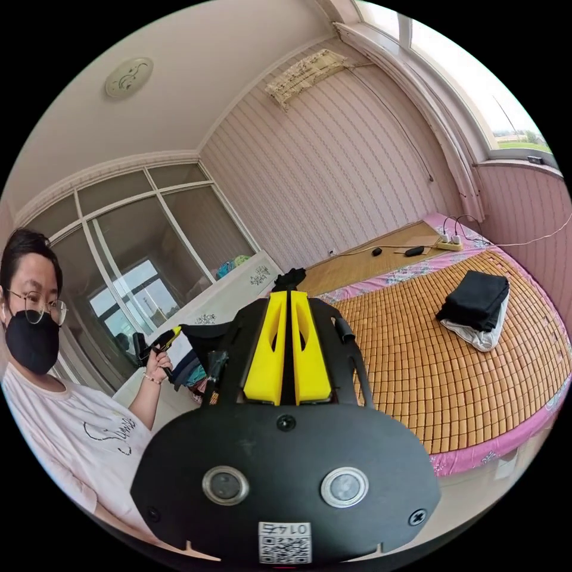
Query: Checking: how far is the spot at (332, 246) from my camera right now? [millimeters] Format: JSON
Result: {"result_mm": 2138}
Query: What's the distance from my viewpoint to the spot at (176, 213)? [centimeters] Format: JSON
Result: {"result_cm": 173.7}
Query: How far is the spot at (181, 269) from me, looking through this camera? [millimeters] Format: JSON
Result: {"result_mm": 1721}
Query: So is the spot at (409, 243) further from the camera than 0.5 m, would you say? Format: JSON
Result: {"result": true}
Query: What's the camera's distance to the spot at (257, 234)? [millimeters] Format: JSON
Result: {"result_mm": 2498}
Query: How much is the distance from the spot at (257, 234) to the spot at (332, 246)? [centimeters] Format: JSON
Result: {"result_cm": 116.1}
